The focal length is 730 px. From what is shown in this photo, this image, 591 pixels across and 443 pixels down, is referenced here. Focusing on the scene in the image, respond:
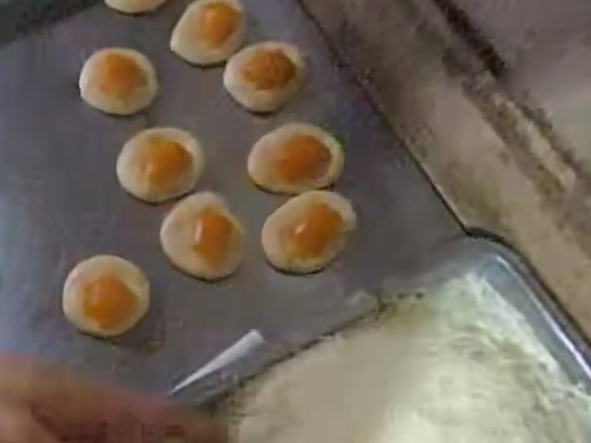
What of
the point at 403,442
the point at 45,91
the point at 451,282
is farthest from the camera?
the point at 45,91

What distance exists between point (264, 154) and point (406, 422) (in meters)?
0.259

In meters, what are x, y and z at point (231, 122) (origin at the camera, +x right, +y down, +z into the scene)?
(-0.062, -0.091, 0.691)

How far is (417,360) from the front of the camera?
0.577 meters

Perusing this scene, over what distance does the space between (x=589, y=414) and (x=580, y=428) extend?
0.71 inches

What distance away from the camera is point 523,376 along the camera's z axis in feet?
1.886

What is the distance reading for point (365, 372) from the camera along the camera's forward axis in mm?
572

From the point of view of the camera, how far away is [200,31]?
71.7 cm

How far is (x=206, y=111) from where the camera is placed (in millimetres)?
698

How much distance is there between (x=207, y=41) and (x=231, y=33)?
0.024 metres

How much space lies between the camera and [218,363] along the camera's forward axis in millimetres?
565

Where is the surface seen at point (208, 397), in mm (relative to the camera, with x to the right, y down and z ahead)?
(-67, 134, 548)

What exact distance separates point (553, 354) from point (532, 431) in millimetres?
85

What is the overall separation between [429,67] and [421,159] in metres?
0.078

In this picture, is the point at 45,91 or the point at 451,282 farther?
the point at 45,91

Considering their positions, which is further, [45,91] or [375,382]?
[45,91]

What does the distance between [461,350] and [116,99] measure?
1.235 ft

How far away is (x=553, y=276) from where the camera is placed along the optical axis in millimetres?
598

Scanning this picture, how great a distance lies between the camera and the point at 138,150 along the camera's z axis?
648mm

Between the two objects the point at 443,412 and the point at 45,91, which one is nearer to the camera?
the point at 443,412

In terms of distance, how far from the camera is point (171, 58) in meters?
0.717

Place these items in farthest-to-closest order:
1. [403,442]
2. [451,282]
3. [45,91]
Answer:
[45,91], [451,282], [403,442]

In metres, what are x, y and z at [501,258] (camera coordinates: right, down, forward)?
(0.154, 0.031, 0.621)
